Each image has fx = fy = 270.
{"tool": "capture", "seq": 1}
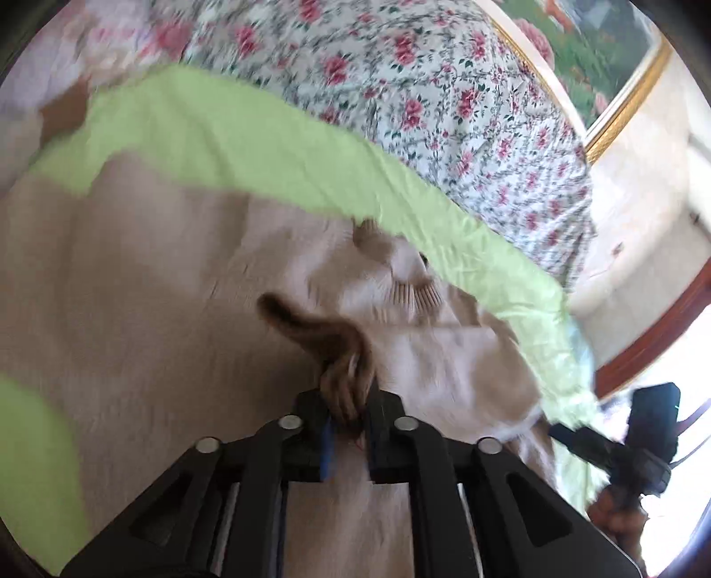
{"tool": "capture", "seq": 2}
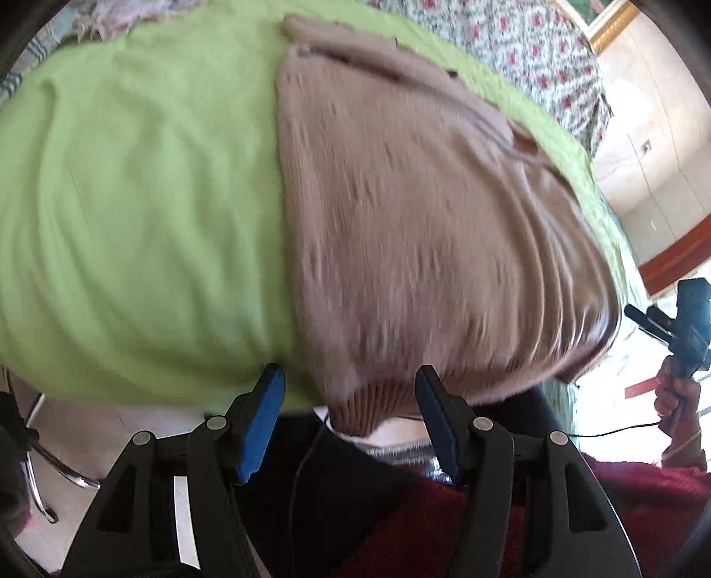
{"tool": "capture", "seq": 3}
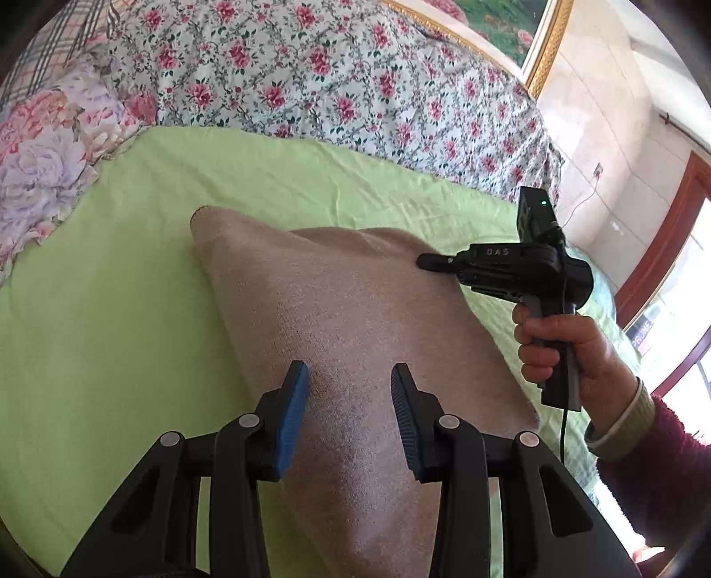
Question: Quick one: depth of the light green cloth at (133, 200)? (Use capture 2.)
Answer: 8.5cm

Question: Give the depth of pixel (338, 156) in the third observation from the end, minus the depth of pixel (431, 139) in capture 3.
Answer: -20.9cm

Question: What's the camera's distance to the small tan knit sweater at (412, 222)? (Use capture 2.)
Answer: 14.6cm

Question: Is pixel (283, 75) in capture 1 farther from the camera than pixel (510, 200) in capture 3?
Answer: No

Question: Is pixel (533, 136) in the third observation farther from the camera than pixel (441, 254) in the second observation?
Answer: Yes

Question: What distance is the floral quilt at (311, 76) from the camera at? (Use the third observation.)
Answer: 37.3cm

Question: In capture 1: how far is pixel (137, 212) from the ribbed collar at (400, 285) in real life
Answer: 25.4cm

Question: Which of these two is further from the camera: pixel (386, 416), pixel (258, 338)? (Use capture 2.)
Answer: Pixel (386, 416)

